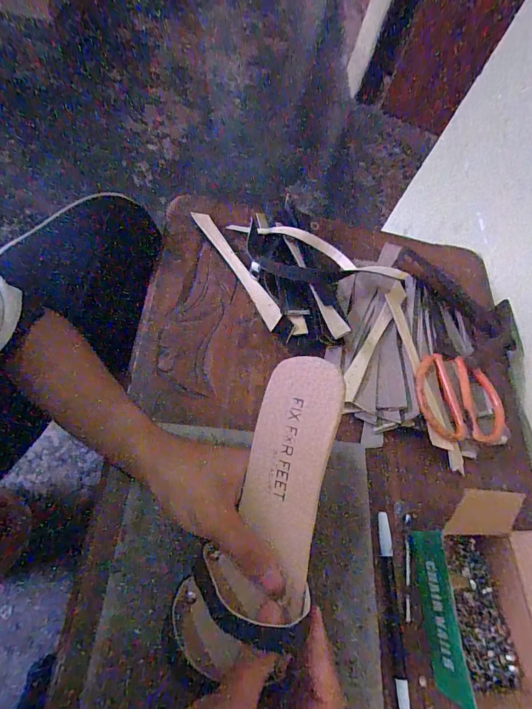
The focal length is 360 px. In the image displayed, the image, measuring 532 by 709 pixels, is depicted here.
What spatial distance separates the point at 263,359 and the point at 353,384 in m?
0.099

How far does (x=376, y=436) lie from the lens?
37.4cm

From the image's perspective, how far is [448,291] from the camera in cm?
44.5

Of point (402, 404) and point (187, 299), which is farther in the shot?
point (187, 299)

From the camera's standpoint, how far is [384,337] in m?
0.410

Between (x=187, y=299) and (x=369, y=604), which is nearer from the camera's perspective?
(x=369, y=604)

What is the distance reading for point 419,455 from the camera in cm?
36.5

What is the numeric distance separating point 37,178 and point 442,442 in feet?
1.633

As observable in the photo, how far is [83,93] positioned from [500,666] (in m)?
0.661

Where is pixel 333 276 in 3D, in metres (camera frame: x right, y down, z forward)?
(0.076, -0.087, 0.404)

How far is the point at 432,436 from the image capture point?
363 millimetres

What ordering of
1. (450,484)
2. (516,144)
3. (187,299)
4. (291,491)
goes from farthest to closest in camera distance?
(516,144), (187,299), (450,484), (291,491)

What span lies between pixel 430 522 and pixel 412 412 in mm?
105

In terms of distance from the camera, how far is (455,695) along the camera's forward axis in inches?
10.94

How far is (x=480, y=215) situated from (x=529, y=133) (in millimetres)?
114

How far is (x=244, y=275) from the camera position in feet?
1.384

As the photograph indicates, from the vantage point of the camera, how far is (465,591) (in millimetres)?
319

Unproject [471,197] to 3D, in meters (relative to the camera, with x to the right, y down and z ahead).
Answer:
(0.344, -0.262, 0.602)

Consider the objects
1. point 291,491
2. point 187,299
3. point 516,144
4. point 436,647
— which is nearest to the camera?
point 291,491

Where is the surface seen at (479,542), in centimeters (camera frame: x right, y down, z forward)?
(20.3, 17.8, 34.2)

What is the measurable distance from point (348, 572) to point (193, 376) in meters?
0.229

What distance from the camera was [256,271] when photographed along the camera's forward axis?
410 millimetres

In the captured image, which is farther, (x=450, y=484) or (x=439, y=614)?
(x=450, y=484)
